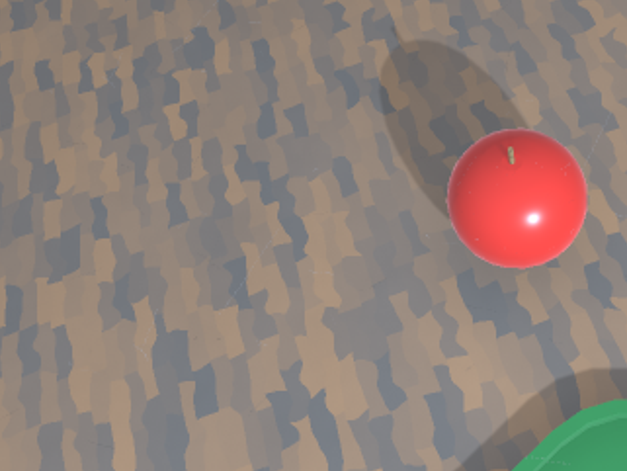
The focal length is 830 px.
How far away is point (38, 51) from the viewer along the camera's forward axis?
0.582 metres

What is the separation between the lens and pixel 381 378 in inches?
15.77

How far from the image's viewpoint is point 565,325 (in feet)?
1.266

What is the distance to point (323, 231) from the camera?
1.480 feet
